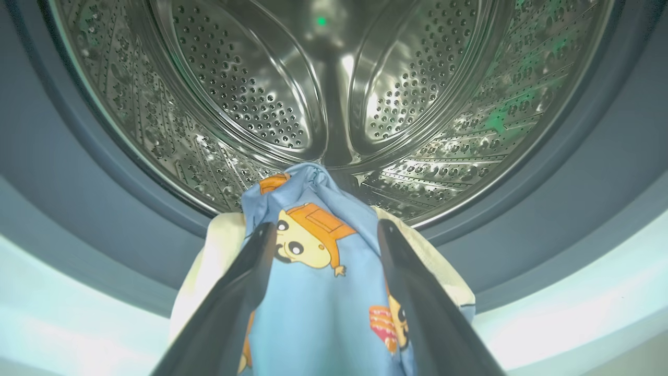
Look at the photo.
**How far is point (351, 17) from me, looking through this camera?
1. 67.3 centimeters
2. 138.8 centimeters
3. 286.6 centimeters
4. 32.6 centimeters**
4

**How far is it from point (525, 338) over to point (143, 157)?
1. 14.9 centimeters
2. 29.6 centimeters**
2

**Say the depth of point (372, 130).
1. 42.6 centimeters
2. 9.7 centimeters
3. 20.3 centimeters
4. 89.1 centimeters**
1

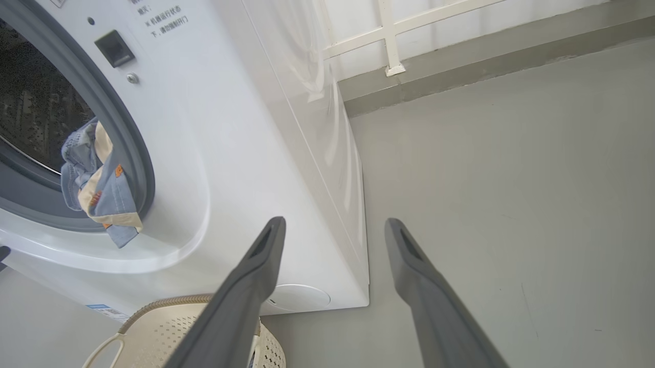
**How far is point (577, 131) from me, looking through this camera?
1. 107.0 centimeters
2. 53.0 centimeters**
2

**How far is it from point (224, 210) over to point (250, 280)?
1. 10.2 centimeters
2. 40.8 centimeters
3. 20.4 centimeters**
3

**Say the depth of point (572, 308).
1. 18.8 centimeters
2. 32.3 centimeters
3. 11.0 centimeters**
2

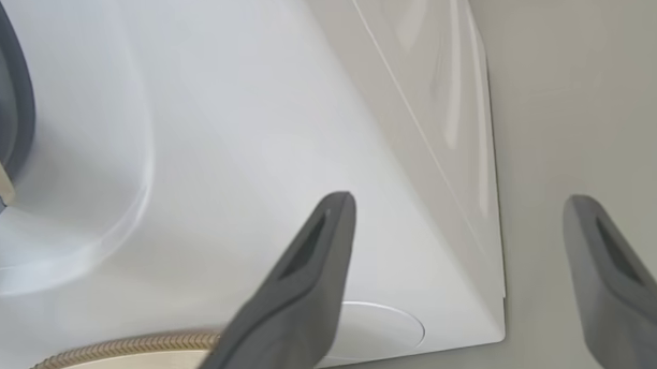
**How far is point (4, 168) from me, looking through this camera?
1. 16.2 centimeters
2. 33.5 centimeters
3. 7.8 centimeters
4. 3.8 centimeters**
2

**How far is it from point (234, 30) over to point (279, 324)?
1. 16.6 centimeters
2. 35.3 centimeters**
1

**Say the depth of point (234, 30).
1. 6.5 centimeters
2. 22.1 centimeters
3. 40.9 centimeters
4. 12.0 centimeters**
2

